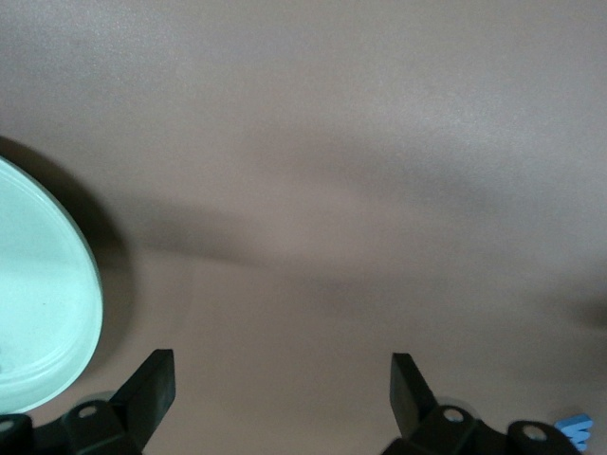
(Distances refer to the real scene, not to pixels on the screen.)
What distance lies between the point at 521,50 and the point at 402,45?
79 mm

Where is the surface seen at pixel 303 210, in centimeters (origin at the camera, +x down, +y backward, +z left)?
(-1.4, -25.4, 0.2)

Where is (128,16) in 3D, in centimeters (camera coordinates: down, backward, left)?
(-12.1, -20.5, 10.0)

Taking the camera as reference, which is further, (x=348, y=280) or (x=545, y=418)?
(x=545, y=418)

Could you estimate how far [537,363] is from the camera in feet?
1.06

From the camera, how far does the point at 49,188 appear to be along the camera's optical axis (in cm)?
23.0

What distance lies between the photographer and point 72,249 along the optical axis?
0.788 ft

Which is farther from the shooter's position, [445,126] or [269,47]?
[445,126]

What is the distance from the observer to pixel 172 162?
23.4 centimetres

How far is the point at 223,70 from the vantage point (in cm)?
21.9

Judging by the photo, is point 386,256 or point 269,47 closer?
point 269,47

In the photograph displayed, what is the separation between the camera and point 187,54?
0.21 meters

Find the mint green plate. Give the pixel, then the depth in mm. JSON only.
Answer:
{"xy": [38, 313], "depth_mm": 254}

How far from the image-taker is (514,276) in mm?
290

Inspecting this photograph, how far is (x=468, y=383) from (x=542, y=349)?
0.07 meters

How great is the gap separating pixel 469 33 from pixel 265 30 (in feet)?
0.41

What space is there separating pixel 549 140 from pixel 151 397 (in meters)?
0.29

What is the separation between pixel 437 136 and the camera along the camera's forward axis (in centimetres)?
24.6
